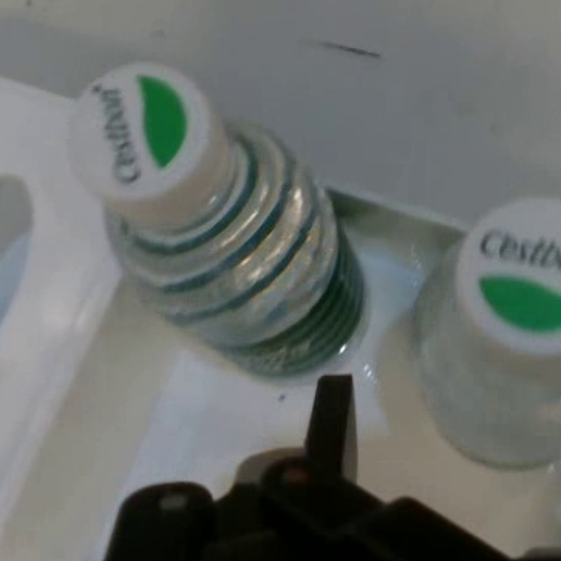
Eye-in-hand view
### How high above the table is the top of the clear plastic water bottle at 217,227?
It reaches 19.4cm.

